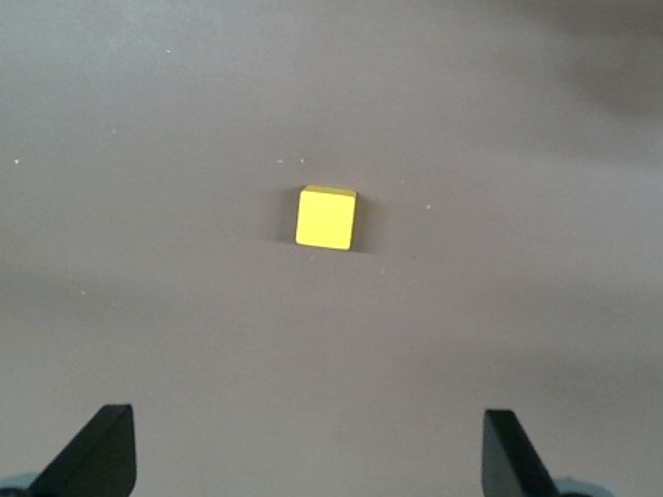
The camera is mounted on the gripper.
<question>What's the distance to pixel (405,353) from the camera position, in inches? Reply in plain English.</question>
<answer>The camera depth at pixel (405,353) is 24.3 in.</answer>
<question>Estimate the camera's range to pixel (92,210). Give it in inches. Reply in plain English.</question>
<answer>The depth of pixel (92,210) is 24.0 in.</answer>
<question>What is the depth value of pixel (198,39), in inches? Reply in plain English.</question>
<answer>From where the picture was taken, pixel (198,39) is about 22.2 in away.</answer>
<question>Give me the depth of pixel (258,161). Give it in inches. Reply in plain English.</question>
<answer>The photo places pixel (258,161) at a depth of 23.0 in.</answer>
<question>Measure the straight-line distance from pixel (355,322) to pixel (258,161). Give it in inches. Reply in plain English.</question>
<answer>The distance from pixel (355,322) to pixel (258,161) is 7.5 in.</answer>
<question>Work out how far pixel (9,25) is from the camera's viewpoint. Give it in inches. Reply in plain English.</question>
<answer>Relative to the camera, pixel (9,25) sits at a depth of 22.6 in.</answer>
<question>the depth at pixel (355,322), in inches? Reply in plain English.</question>
<answer>The depth of pixel (355,322) is 24.1 in.</answer>
